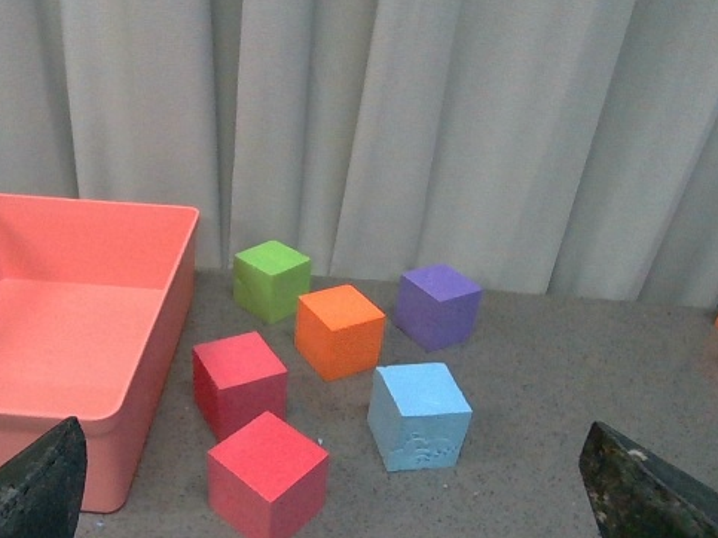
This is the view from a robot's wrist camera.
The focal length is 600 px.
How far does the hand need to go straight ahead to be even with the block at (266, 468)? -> ~21.3 centimeters
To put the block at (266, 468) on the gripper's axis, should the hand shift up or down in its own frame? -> down
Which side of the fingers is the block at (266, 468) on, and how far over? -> 1.5 centimeters to the left
